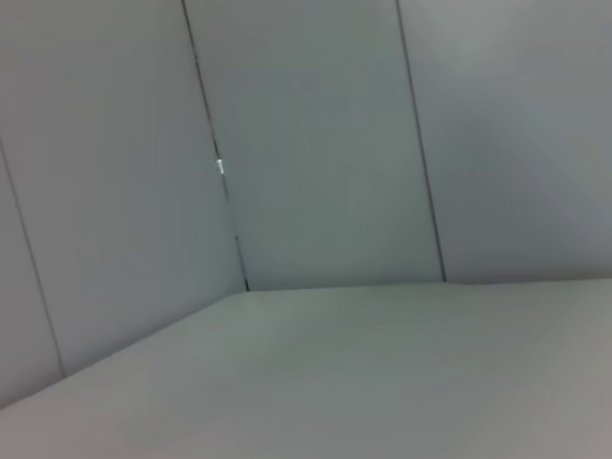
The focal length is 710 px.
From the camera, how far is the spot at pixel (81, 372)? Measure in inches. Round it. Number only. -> 38
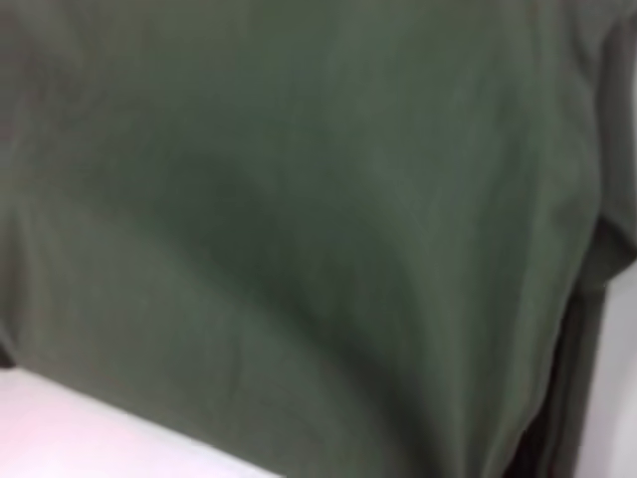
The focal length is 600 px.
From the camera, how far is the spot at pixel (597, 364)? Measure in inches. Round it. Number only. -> 7
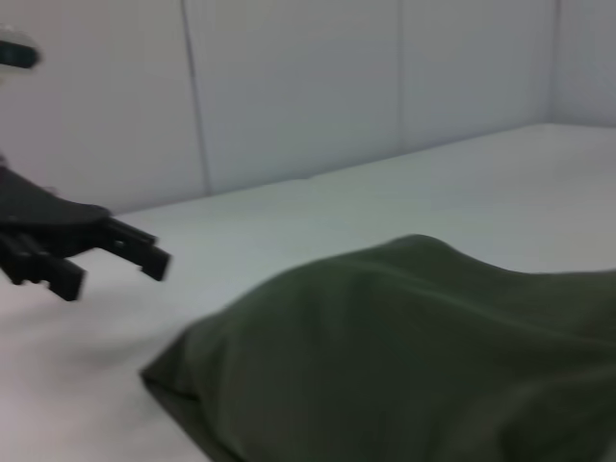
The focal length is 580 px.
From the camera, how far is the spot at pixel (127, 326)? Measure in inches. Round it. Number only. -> 19
